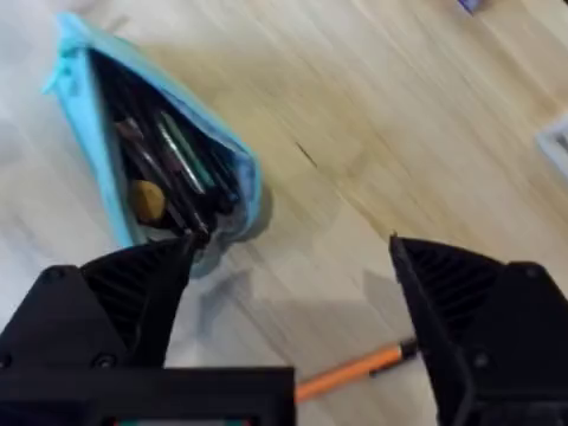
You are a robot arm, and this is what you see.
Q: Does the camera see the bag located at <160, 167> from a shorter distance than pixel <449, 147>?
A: yes
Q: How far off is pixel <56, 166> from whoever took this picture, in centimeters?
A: ~38.5 centimeters
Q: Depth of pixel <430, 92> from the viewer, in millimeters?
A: ~416 millimeters
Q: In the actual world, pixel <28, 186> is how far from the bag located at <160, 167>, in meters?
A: ~0.127 meters
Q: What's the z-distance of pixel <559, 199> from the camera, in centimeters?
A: ~40.5 centimeters
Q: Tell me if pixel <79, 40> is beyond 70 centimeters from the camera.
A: no
